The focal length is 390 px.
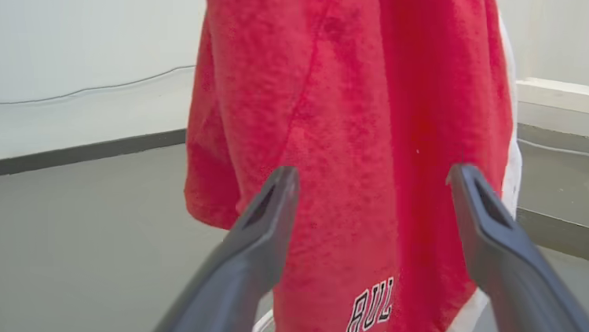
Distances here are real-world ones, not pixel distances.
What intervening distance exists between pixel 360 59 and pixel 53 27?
102.9 centimetres

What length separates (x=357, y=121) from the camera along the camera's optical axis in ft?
0.409

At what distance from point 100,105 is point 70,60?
126mm

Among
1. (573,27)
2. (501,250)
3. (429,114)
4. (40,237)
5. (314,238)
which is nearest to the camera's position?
(501,250)

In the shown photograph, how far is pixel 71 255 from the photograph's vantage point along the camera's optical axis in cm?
83.4

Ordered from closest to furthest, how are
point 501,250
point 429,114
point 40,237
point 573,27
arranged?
point 501,250
point 429,114
point 573,27
point 40,237

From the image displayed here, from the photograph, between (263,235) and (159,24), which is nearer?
(263,235)

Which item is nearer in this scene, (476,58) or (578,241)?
(476,58)

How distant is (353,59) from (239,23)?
3.7 centimetres

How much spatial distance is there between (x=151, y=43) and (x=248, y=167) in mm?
987

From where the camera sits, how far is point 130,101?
3.519 ft

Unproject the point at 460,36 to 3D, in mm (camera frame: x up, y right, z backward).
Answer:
(49, 63, -136)

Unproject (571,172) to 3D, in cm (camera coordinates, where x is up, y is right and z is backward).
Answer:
(-1.6, 55.8, -69.6)

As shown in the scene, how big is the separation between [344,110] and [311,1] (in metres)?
0.034

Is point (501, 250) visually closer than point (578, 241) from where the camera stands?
Yes

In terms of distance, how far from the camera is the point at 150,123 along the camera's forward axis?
111.9cm

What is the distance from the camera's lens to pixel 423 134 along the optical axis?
0.514ft

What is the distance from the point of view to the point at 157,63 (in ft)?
3.355

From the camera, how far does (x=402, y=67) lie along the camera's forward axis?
15.2 centimetres

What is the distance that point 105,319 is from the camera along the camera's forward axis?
69.8cm

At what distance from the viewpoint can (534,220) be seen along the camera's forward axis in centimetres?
63.5

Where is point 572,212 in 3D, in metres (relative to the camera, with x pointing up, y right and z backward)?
(-0.085, 0.491, -0.613)

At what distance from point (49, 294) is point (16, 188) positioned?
1.438 feet
